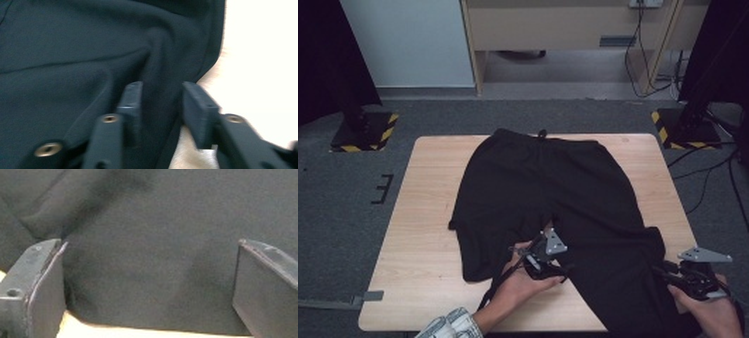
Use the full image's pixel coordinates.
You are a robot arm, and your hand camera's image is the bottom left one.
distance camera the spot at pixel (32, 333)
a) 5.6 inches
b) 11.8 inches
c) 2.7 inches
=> c
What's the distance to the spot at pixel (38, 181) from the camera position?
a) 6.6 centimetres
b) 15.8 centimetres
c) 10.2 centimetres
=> b
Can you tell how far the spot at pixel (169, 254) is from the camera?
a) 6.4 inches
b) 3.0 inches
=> a
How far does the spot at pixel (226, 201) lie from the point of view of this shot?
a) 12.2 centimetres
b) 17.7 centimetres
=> b
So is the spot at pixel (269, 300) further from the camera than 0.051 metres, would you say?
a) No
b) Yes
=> b
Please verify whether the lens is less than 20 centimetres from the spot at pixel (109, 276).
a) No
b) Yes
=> b
